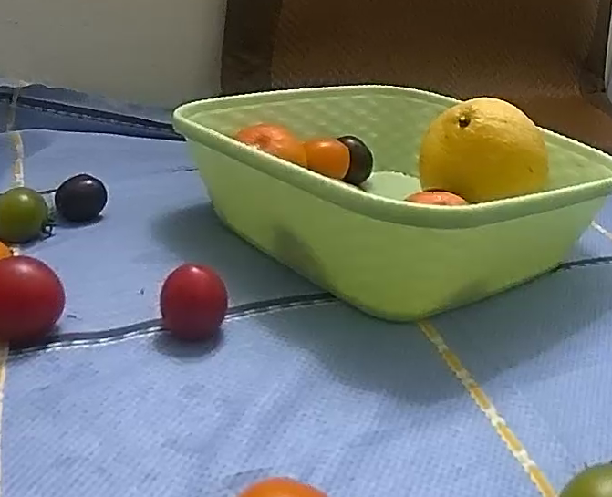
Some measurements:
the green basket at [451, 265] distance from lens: 23 centimeters
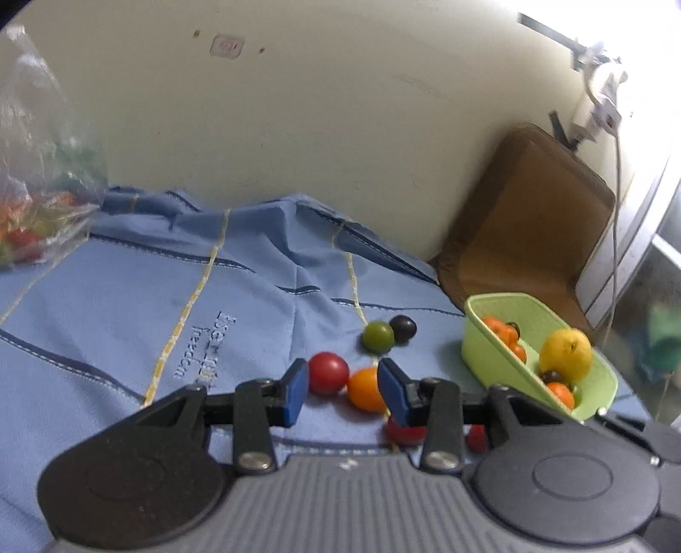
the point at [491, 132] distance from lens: 35 centimeters
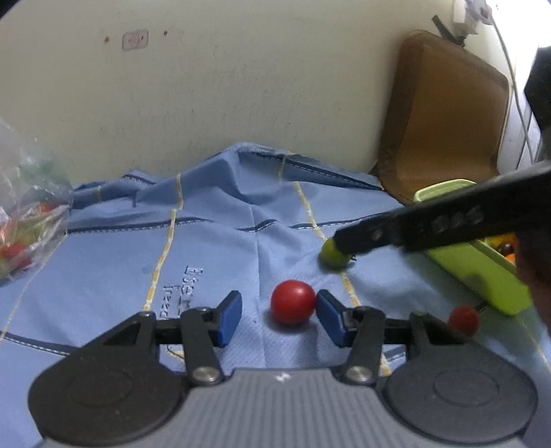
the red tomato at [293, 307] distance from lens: 15 centimeters
